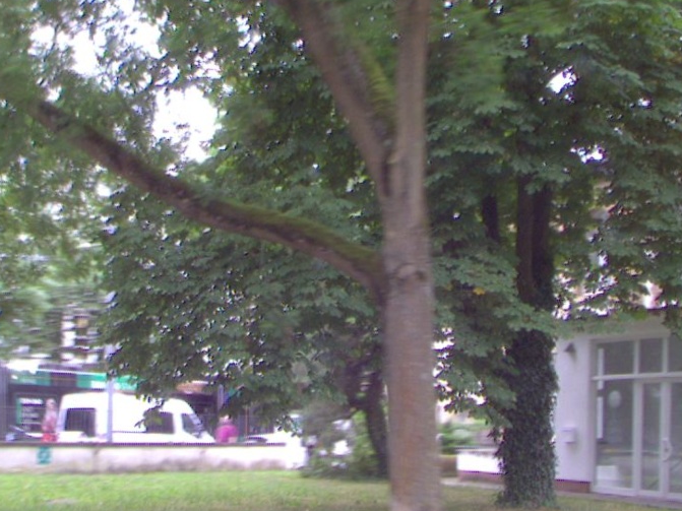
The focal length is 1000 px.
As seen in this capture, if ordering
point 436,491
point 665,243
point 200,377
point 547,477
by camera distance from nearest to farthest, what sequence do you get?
1. point 436,491
2. point 200,377
3. point 665,243
4. point 547,477

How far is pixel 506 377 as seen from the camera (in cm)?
1603

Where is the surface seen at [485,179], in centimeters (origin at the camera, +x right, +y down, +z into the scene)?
(213, -107, 1556)

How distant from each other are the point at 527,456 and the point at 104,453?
38.0ft

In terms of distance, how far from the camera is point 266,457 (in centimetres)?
2855

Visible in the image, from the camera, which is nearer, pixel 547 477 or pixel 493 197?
pixel 547 477

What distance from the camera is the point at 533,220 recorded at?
1634cm

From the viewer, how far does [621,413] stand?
78.9ft

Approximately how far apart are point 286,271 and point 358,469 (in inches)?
505

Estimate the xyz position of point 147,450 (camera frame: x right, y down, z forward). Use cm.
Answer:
(-489, 472, 2462)

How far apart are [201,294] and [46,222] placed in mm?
2536

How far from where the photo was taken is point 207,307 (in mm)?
13025

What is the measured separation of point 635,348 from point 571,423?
257 centimetres

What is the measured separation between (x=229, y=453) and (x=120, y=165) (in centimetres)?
1846

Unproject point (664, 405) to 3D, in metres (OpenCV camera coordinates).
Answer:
(6.49, 2.97, 20.81)

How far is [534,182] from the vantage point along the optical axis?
1640 centimetres

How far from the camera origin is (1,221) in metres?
13.9

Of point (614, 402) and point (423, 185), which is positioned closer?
point (423, 185)

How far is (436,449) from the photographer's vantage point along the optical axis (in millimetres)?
8882

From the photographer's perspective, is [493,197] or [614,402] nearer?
[493,197]

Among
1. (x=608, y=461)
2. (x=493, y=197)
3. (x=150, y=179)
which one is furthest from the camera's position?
(x=608, y=461)

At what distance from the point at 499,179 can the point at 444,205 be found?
275 centimetres

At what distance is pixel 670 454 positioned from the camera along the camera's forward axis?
67.3 ft
